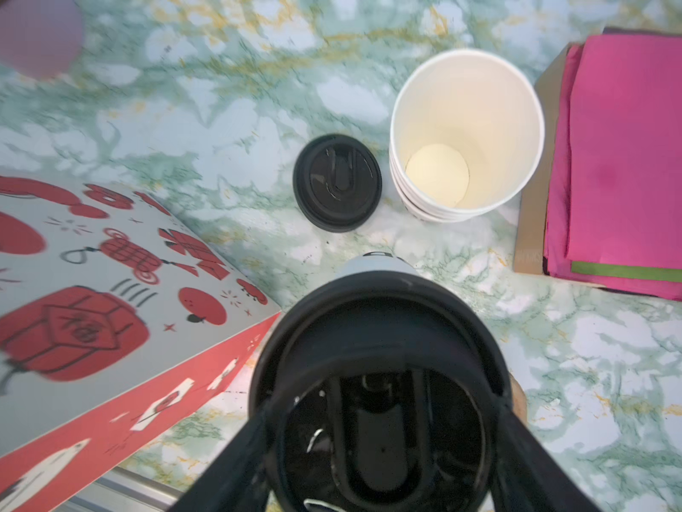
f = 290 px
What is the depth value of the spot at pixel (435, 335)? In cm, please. 8.0 centimeters
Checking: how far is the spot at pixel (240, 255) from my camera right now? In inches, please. 13.7 inches
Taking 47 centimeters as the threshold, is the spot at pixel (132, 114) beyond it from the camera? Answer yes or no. no
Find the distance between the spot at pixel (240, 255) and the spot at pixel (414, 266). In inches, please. 7.9 inches
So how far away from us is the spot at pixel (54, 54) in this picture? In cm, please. 36.8 centimeters
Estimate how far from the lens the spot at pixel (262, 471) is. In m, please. 0.084 meters
